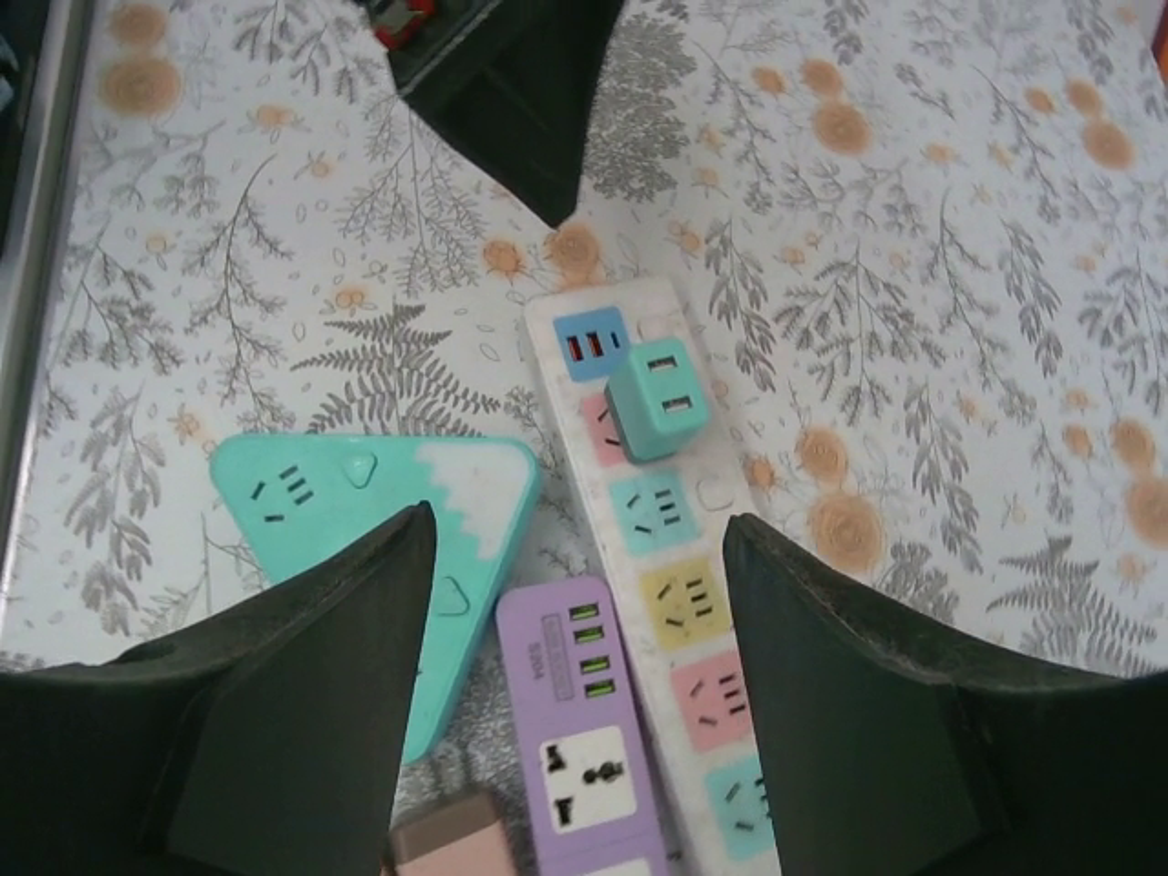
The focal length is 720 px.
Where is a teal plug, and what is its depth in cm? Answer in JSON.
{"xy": [652, 400], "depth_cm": 28.7}
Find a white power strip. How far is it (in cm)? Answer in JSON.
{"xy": [712, 482], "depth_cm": 33.0}
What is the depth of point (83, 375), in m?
0.33
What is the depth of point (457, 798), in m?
0.28
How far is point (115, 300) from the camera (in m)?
0.34
